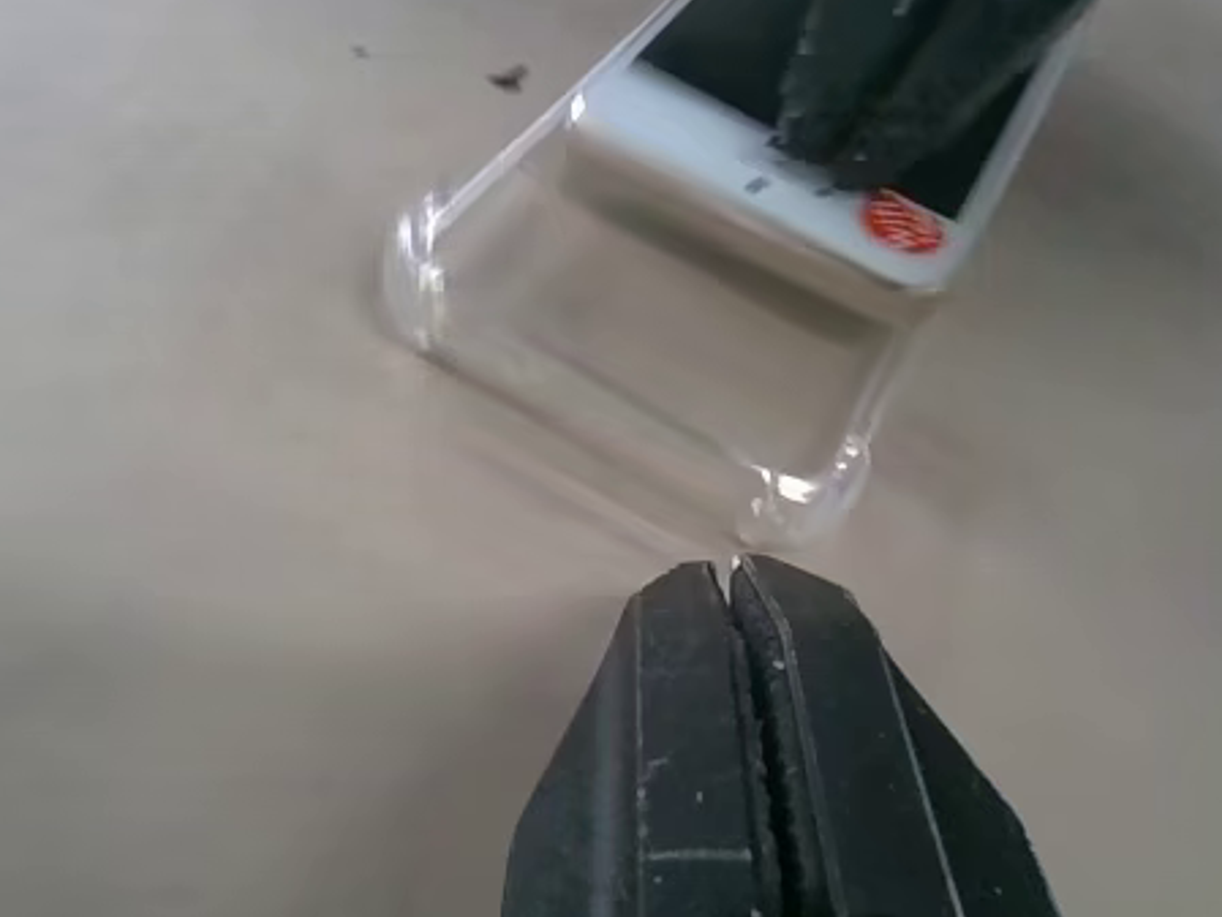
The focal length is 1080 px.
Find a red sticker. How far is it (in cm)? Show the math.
Location: (907, 227)
Opposite edges: (864, 204), (940, 246)
Apparent span = √((940 - 864)² + (246 - 204)²) = 87 px
Real span ≈ 1.1 cm
Distance from the camera = focal length · real span / apparent span = 1080 · 1.1 / 87 = 13.7 cm
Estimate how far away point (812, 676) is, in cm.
7.2
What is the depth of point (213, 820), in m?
0.088
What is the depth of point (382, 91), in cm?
14.5
